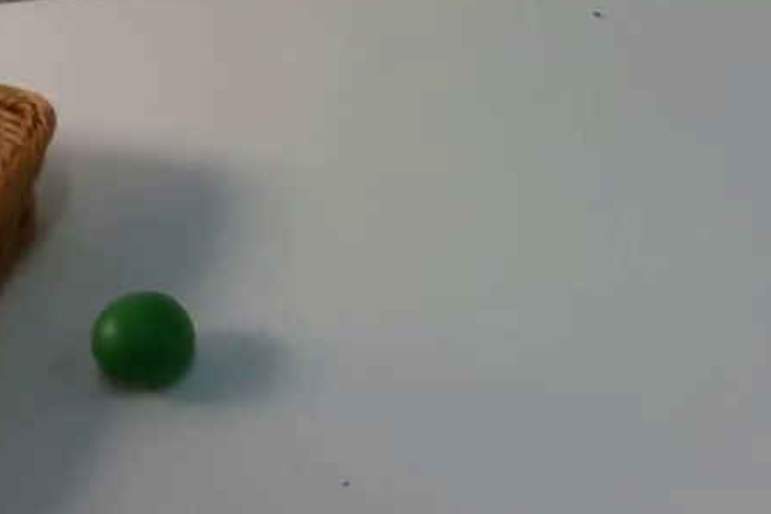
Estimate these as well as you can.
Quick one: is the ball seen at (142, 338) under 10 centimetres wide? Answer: yes
